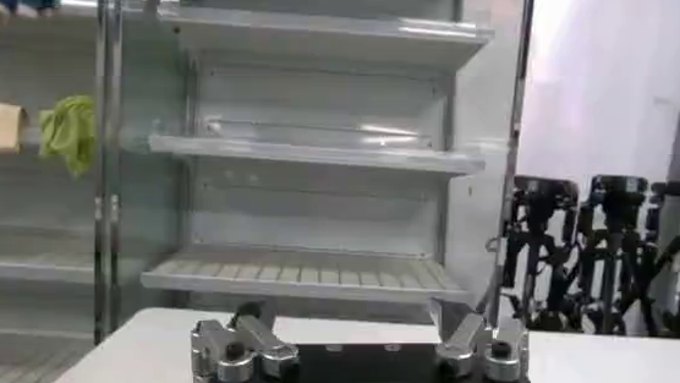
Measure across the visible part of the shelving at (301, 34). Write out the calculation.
Physical size ≈ 86.9 cm
Edges: (167, 24), (480, 48)
Apparent size = √((480 − 167)² + (48 − 24)²) = 314 px
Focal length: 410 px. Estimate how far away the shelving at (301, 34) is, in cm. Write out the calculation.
Depth = focal length × physical size ÷ apparent size = 410 × 86.9 ÷ 314 = 113.5 cm
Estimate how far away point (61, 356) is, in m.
1.32
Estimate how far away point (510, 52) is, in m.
1.04
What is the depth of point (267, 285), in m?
1.10
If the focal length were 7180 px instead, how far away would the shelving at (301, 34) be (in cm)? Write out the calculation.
Depth = focal length × physical size ÷ apparent size = 7180 × 86.9 ÷ 314 = 1987.1 cm
